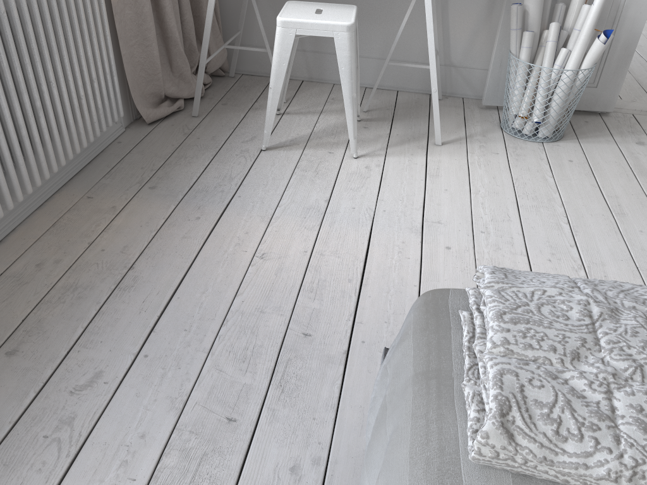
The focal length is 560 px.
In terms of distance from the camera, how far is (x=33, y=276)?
164 centimetres

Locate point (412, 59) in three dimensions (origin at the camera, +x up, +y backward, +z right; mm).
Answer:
(950, -2932, 465)

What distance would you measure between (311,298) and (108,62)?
4.07 feet

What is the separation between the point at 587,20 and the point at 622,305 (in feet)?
6.65

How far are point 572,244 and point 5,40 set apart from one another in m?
1.86

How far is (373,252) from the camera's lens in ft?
5.96

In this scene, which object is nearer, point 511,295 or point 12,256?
point 511,295

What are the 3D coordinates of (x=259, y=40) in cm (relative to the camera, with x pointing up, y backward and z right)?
(108, -302, -35)

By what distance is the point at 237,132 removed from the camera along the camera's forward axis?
251 cm

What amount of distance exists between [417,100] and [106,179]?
1.62 meters

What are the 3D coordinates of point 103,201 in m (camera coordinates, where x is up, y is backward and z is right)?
(0.14, -1.99, -0.78)

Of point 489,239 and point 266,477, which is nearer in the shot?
point 266,477

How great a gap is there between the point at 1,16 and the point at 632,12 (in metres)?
2.56

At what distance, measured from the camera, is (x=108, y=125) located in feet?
7.07

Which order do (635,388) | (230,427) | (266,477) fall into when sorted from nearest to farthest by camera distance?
(635,388)
(266,477)
(230,427)

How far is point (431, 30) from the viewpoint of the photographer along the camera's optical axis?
2226 mm

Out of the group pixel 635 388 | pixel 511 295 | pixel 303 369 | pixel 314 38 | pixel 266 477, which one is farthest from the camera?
pixel 314 38

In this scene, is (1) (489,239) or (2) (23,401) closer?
(2) (23,401)

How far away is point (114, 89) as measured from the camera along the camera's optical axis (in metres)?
2.17

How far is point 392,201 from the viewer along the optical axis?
208cm

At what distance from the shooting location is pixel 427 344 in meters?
0.77

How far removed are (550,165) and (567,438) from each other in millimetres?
2016

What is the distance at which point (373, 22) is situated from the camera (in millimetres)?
2862
